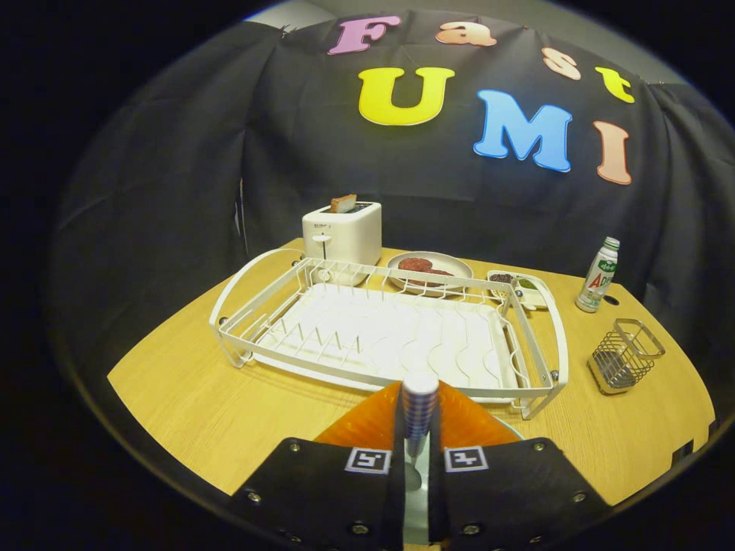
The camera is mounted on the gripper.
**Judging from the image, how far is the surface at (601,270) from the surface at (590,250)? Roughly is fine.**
approx. 442 mm

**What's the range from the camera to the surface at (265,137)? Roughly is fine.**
approx. 738 mm

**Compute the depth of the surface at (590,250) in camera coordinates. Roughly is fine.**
approx. 652 mm

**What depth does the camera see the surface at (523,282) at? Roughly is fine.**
approx. 518 mm

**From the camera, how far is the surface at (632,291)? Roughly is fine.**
approx. 600 mm

